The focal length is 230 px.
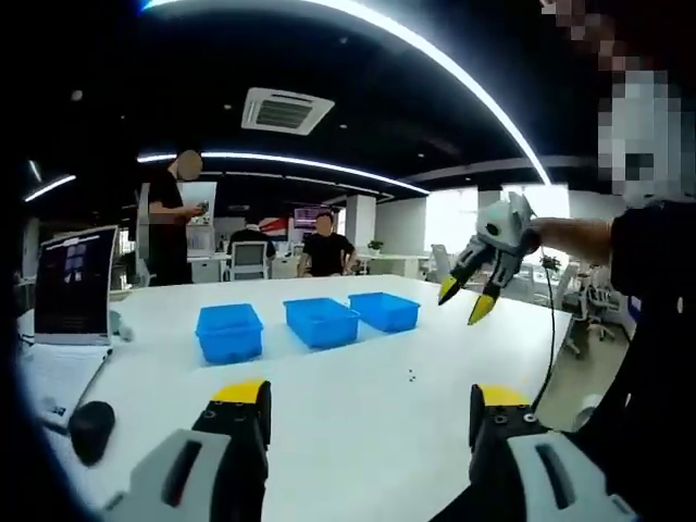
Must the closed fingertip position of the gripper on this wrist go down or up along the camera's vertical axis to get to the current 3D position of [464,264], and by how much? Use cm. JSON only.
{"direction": "up", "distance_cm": 7.6}

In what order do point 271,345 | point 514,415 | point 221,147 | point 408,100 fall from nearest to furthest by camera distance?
point 514,415 → point 271,345 → point 408,100 → point 221,147

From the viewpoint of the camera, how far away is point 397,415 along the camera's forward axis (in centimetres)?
23.4

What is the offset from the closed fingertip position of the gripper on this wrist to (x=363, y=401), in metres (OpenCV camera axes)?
(0.002, 0.101, 0.137)

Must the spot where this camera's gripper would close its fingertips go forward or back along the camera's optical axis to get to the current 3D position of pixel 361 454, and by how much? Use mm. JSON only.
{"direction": "forward", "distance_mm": 50}

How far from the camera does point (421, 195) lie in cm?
500.2

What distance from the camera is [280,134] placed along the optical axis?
2.614 m

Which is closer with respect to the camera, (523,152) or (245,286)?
(245,286)

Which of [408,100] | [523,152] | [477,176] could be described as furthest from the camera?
[477,176]

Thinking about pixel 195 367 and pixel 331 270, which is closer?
pixel 195 367

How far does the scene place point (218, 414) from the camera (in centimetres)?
6.4

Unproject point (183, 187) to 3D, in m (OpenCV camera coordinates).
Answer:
(-3.207, -1.656, 2.859)

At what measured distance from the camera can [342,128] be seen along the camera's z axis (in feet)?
8.602

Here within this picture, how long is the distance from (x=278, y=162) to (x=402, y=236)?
317.4cm

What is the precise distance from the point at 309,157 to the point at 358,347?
401.9 cm

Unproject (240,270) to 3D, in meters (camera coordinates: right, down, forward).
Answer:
(-1.468, -0.130, 2.448)

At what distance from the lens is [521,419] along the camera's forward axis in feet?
0.209

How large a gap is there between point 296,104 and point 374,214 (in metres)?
3.658

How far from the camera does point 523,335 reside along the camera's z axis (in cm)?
47.4

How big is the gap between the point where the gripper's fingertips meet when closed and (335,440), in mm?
131

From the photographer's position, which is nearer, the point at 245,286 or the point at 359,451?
the point at 359,451

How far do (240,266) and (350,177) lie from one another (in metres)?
3.297

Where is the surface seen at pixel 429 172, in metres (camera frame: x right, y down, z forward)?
(1.324, -2.233, 4.213)

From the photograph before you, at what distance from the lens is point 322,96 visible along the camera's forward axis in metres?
1.750

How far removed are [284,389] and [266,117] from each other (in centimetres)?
281.6

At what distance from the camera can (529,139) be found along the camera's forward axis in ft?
6.922

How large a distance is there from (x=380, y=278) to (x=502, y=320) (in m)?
0.833
